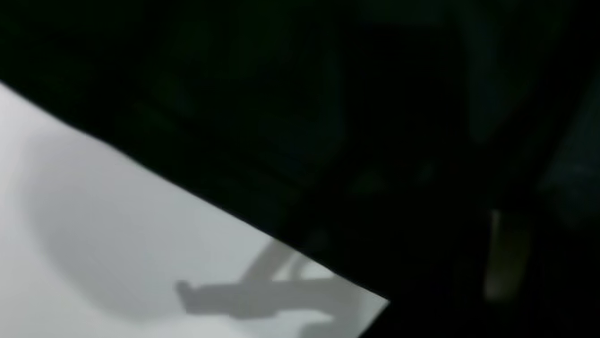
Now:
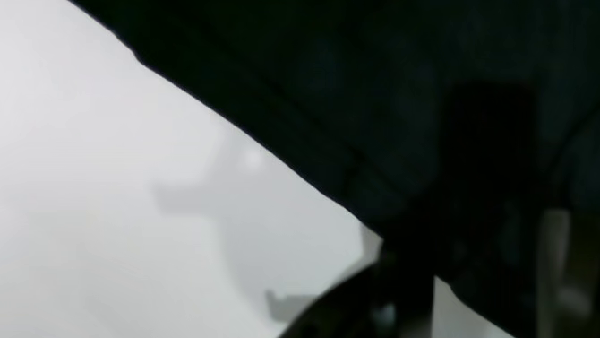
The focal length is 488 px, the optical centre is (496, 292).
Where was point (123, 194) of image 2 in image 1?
out of view
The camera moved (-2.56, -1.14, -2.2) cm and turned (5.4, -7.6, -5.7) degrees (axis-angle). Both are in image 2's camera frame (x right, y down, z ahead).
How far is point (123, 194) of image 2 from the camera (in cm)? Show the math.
In image 1: out of view, so can't triangulate
Depth by eye: about 18.4 cm
